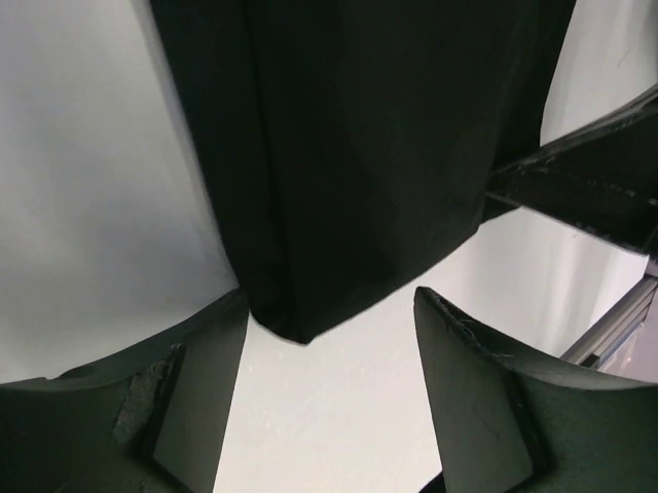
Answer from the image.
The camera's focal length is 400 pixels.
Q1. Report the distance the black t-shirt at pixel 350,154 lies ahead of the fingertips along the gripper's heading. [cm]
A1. 3.4 cm

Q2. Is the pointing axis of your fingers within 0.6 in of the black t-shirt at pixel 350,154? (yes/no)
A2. no

